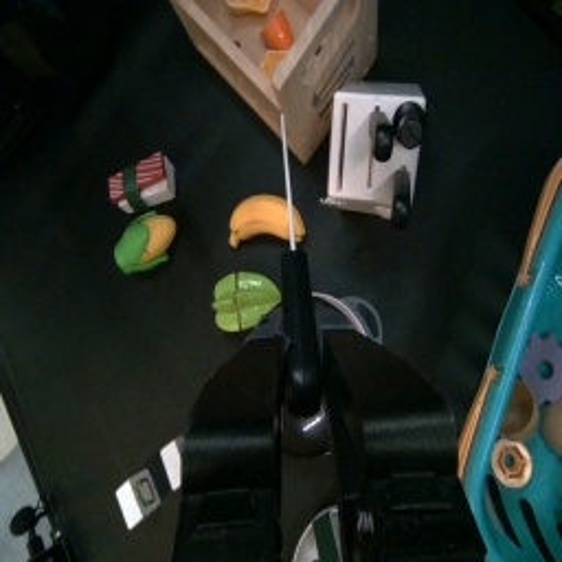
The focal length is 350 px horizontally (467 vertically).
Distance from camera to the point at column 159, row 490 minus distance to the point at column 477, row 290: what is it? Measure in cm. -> The difference in camera distance, the point at column 159, row 490 minus the point at column 477, row 290, is 6.3 cm.
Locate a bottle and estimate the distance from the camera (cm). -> There isn't a bottle in this view.
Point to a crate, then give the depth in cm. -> column 282, row 40, 39.6 cm
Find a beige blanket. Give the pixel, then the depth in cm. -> The camera can't see the beige blanket from here.
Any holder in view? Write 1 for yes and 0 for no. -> 1
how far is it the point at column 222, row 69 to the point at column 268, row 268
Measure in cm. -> The point at column 222, row 69 and the point at column 268, row 268 are 19.8 cm apart.
